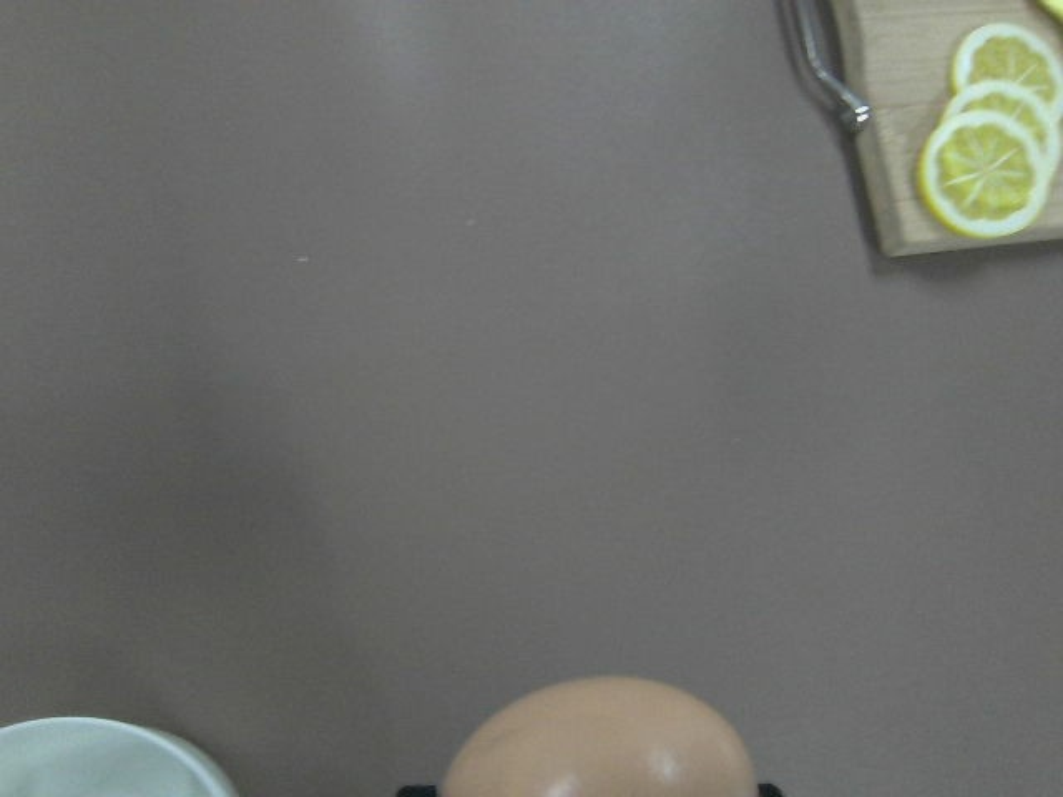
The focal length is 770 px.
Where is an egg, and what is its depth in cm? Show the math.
Location: (592, 738)
Opposite edges: (472, 736), (738, 736)
Span in the image = 738 - 472 = 266 px
Actual span ~ 5.2 cm
Depth = focal length * actual span / span in the image = 770 * 5.2 / 266 = 15.1 cm
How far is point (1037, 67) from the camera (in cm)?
36.0
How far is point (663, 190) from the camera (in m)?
0.34
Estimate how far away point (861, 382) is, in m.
0.34
